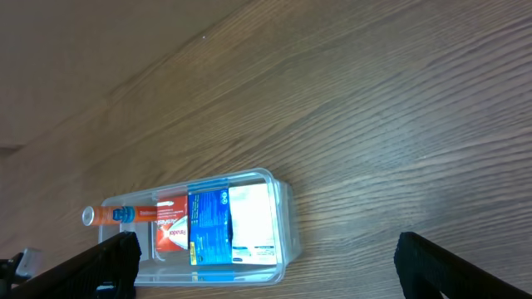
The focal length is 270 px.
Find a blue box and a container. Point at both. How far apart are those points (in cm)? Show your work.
Blue box: pixel (208, 203), depth ~ 42.8 cm
Container: pixel (169, 275), depth ~ 40.7 cm
Offset in the image plane ~ 12.0 cm
Depth offset = 42.8 - 40.7 = 2.1 cm
Straight-line distance = sqrt(offset in the image plane**2 + depth offset**2) = sqrt(12.0**2 + 2.1**2) = 12.2 cm
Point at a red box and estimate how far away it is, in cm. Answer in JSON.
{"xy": [172, 206], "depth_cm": 46.4}
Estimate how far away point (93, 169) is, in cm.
64.2
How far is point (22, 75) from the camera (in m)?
0.564
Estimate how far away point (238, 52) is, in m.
0.499
